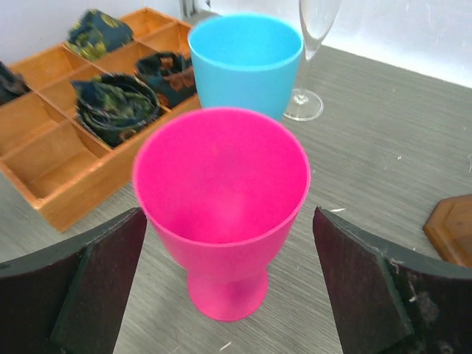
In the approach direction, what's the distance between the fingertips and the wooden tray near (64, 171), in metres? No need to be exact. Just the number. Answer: 0.15
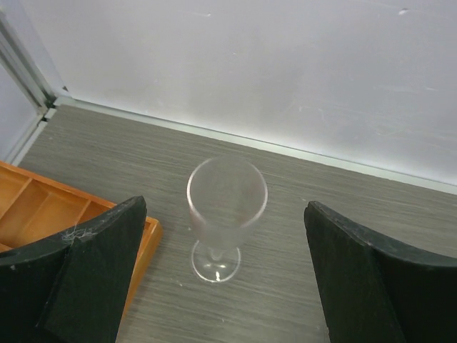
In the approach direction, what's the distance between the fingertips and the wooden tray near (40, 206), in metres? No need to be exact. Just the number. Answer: 0.12
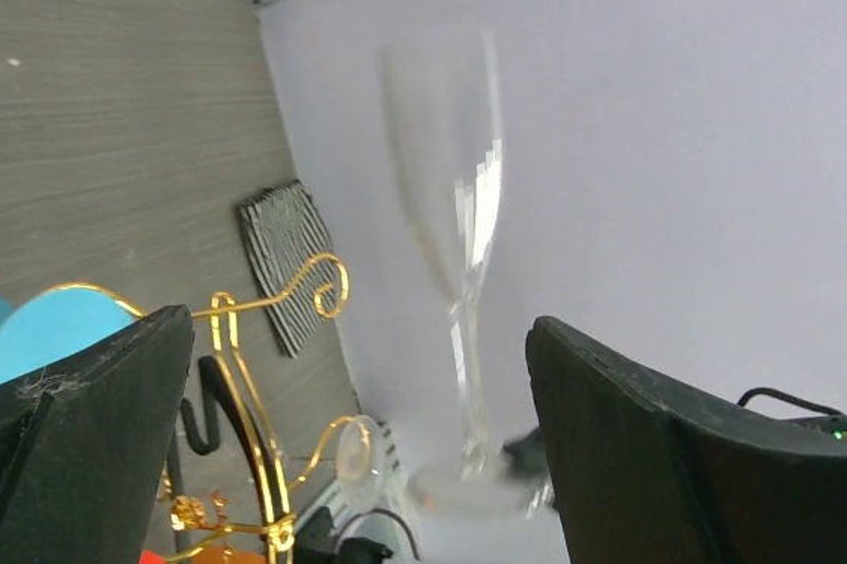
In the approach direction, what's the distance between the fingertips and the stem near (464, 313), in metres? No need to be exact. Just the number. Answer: 0.07
